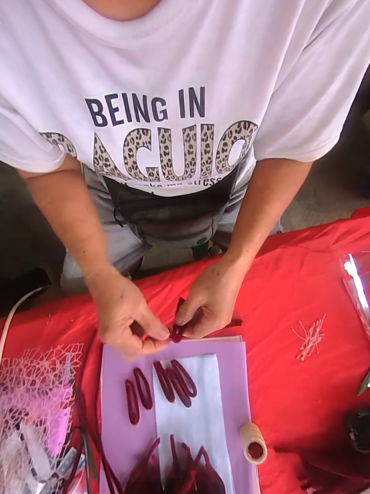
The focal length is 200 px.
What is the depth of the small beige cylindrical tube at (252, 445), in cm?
34.4
